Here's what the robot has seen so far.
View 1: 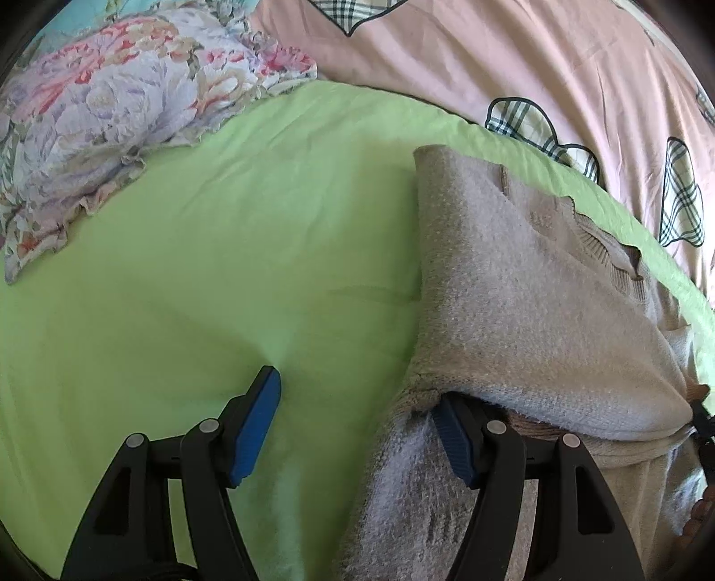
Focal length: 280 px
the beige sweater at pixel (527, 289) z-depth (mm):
124
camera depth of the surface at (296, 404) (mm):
109
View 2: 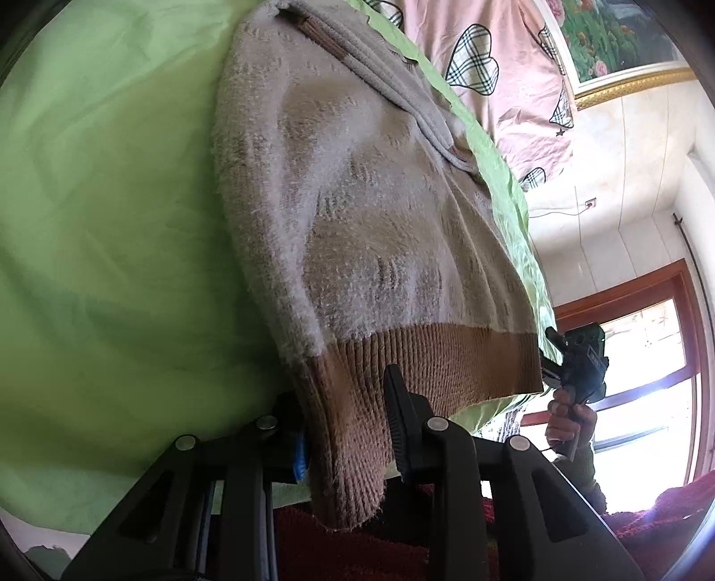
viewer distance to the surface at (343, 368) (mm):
115
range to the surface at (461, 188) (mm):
373
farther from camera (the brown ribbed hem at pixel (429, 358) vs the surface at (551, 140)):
surface at (551, 140)
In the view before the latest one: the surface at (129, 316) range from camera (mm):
115
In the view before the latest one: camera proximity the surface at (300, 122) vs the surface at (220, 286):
surface at (220, 286)
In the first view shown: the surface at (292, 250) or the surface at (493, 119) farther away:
surface at (493, 119)
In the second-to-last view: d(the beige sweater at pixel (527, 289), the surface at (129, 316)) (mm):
214
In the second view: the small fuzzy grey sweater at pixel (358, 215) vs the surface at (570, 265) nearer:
small fuzzy grey sweater at pixel (358, 215)
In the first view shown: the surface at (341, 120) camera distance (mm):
228
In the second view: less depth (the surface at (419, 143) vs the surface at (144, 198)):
surface at (144, 198)
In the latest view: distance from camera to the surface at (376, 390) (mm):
123
